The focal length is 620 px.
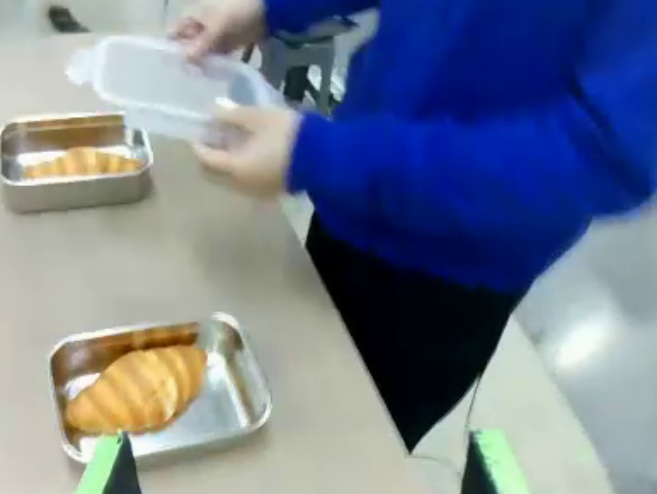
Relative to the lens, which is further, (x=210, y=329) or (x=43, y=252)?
(x=43, y=252)

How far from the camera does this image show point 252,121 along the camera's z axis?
1.811 ft

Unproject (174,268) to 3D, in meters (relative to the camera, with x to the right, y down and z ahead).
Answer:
(-0.171, 0.024, 0.672)

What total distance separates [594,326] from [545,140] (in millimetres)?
1863

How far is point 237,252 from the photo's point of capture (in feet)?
2.34

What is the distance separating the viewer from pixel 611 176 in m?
0.44

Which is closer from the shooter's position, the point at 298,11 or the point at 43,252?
the point at 43,252

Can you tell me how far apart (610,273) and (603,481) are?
0.94m

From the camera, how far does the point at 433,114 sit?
1.818 ft

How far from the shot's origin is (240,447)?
0.55 m

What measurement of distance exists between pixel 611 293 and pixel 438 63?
202.5 centimetres

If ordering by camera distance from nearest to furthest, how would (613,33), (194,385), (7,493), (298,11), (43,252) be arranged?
(613,33) → (7,493) → (194,385) → (43,252) → (298,11)

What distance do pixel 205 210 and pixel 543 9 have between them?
0.46m

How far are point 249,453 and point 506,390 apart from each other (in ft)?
4.74

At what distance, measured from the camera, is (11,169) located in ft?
2.32

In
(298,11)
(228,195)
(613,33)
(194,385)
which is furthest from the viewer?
(228,195)

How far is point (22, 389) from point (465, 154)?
44.9 cm

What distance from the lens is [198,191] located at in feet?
2.51

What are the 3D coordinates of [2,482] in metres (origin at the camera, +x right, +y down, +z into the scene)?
(-0.279, 0.206, 0.457)

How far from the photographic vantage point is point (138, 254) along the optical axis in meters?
0.67

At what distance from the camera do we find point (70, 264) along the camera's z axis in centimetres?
63.6

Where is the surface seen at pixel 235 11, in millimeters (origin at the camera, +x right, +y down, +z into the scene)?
(-103, -275, 680)

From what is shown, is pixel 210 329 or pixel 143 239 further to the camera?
pixel 143 239
